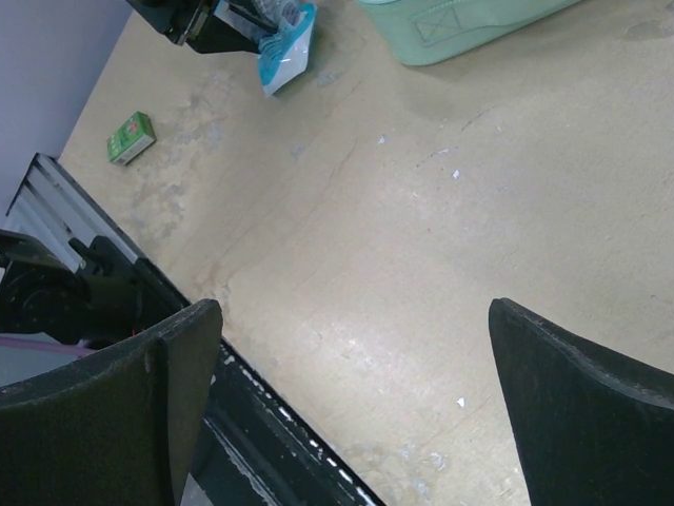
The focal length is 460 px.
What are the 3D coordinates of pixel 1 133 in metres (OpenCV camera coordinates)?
(-0.416, -0.148, 0.584)

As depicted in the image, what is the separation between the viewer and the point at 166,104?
51.8 cm

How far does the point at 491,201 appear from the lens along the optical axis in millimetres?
324

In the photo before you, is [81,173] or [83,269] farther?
[81,173]

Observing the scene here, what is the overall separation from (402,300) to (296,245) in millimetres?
112

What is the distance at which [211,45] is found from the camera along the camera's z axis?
1.313ft

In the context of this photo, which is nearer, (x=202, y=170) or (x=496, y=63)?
(x=496, y=63)

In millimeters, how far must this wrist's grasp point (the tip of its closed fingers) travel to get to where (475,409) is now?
205

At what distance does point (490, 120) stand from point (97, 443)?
0.324 metres

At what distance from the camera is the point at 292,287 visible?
0.400m

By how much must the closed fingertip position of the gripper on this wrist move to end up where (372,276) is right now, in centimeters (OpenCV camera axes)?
(2.3, 0.1, 21.4)

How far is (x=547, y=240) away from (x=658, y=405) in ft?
0.848

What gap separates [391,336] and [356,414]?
0.220ft

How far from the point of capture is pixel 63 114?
618 millimetres

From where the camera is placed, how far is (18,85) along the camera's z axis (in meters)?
0.568

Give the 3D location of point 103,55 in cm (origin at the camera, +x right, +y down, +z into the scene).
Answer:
(-30.4, -25.8, 61.2)

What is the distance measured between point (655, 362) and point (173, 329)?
0.911 feet

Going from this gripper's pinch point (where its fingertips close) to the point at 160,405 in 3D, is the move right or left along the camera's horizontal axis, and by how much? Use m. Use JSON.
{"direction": "left", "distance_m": 0.046}

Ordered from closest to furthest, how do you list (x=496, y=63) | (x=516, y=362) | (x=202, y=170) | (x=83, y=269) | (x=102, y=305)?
(x=516, y=362) < (x=496, y=63) < (x=102, y=305) < (x=202, y=170) < (x=83, y=269)

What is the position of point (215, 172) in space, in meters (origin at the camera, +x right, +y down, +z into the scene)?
(-0.121, -0.080, 0.466)

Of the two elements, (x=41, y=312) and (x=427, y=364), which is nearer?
(x=427, y=364)

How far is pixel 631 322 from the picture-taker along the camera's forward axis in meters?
0.271

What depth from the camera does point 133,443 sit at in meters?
0.094

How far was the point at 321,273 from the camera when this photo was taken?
387mm

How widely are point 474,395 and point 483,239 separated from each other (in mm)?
110

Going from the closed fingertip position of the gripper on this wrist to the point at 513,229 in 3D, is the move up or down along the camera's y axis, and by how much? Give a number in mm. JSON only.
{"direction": "up", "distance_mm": 34}

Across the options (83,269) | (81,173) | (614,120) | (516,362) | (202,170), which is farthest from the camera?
(81,173)
